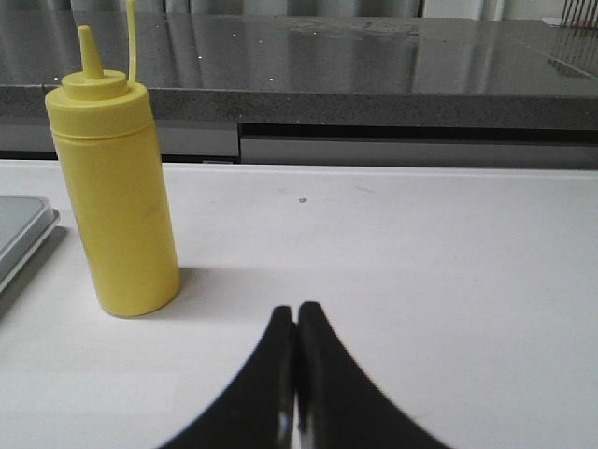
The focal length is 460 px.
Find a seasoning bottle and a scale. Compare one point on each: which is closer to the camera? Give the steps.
Seasoning bottle: pixel (115, 192), depth ≈ 29.3 cm
Scale: pixel (21, 235), depth ≈ 37.6 cm
Compare the depths: 29.3 < 37.6
Answer: seasoning bottle
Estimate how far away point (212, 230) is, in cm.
45.2
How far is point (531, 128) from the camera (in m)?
0.546
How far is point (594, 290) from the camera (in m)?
0.378
